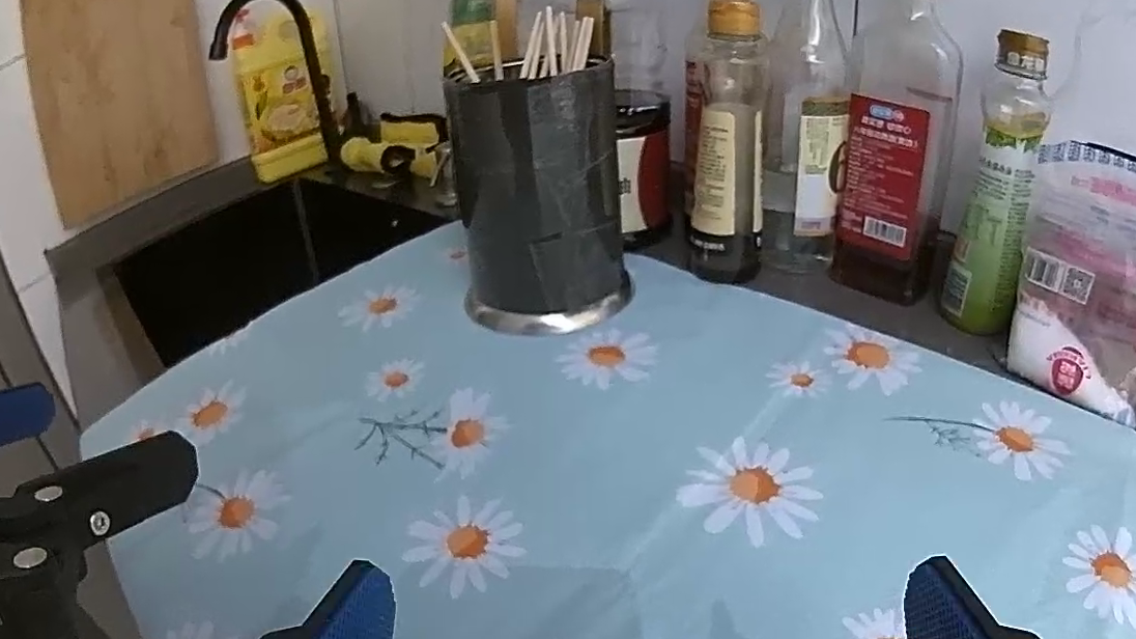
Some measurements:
Operator: Distance of the dark cylindrical utensil holder from the lens? Tell me briefly.
Robot: It's 36.3 centimetres away.
Operator: Can the hand, opened 20 centimetres, get around the dark cylindrical utensil holder? (yes/no)
Robot: yes
Operator: From where this photo was taken, how far away is the daisy-print cloth? Tell me briefly.
Robot: Maybe 27.3 centimetres.
